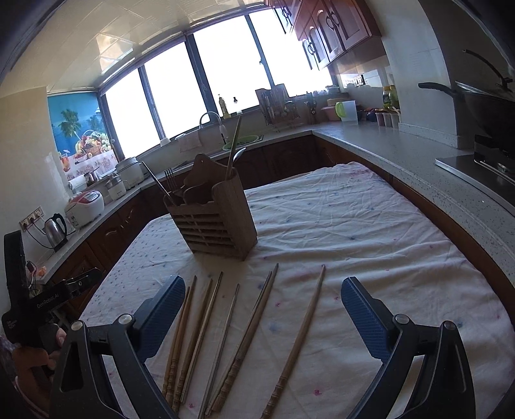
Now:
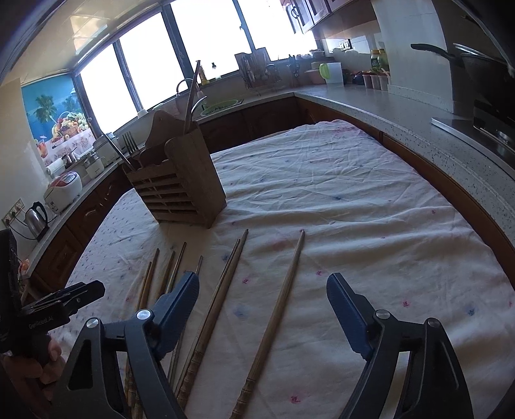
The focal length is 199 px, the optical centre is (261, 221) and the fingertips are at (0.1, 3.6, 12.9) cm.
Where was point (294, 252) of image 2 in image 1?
[317, 282]
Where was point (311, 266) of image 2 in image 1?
[330, 293]
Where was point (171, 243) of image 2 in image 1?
[208, 272]
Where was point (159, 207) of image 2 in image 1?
[196, 240]
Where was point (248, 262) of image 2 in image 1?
[280, 290]
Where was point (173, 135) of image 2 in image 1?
[216, 179]
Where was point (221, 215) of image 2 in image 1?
[254, 250]
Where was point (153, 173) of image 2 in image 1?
[197, 210]
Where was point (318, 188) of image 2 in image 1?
[336, 230]
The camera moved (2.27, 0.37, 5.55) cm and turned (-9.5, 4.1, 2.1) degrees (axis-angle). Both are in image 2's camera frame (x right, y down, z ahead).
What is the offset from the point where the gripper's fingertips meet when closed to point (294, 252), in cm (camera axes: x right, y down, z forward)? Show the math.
In image 1: (317, 282)
Lens distortion: small
Without the rotation = (317, 282) rotated by (9.5, -4.1, -2.1) degrees = (302, 245)
Shift in x = 302 - 294 = 8 px, too small to triangulate
Depth ≈ 20.7 cm
Right of the camera = (x - centre x) × depth / focal length = (294 - 261) × 20.7 / 199 = 3.4 cm
Down from the camera = (y - centre y) × depth / focal length = (252 - 221) × 20.7 / 199 = 3.2 cm
Offset = (right, down, depth) - fingertips = (3.4, 3.2, 20.7) - (0.1, 3.6, 12.9) = (3.3, -0.4, 7.8) cm
If I closed now, would that point be between the fingertips? no
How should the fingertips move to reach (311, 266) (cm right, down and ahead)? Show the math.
In image 1: (330, 293)
Lens distortion: too large to triangulate
Depth ≈ 18.8 cm
Right of the camera ≈ 4.9 cm
Down from the camera ≈ 4.4 cm
Offset = (right, down, depth) - fingertips = (4.9, 4.4, 18.8) - (0.1, 3.6, 12.9) = (4.8, 0.8, 5.9) cm
If I closed now, would that point be between the fingertips? no
